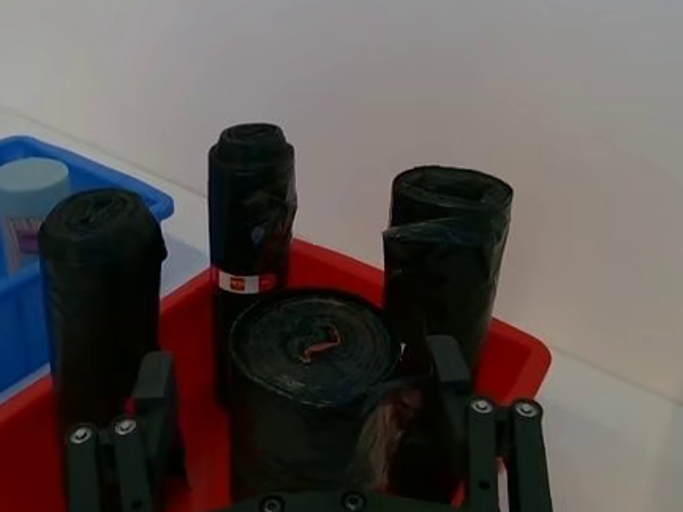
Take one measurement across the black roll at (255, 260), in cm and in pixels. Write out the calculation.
Physical span ≈ 3.7 cm
Opposite edges: (212, 260), (288, 260)
Span in the image = 288 - 212 = 76 px
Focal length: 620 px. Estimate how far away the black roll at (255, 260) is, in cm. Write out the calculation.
Distance from the camera = focal length · physical span / span in the image = 620 · 3.7 / 76 = 30.2 cm
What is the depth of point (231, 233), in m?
0.288
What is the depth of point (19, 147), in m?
0.488
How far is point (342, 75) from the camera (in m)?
0.437
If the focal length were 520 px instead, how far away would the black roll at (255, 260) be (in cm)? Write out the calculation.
Distance from the camera = focal length · physical span / span in the image = 520 · 3.7 / 76 = 25.3 cm
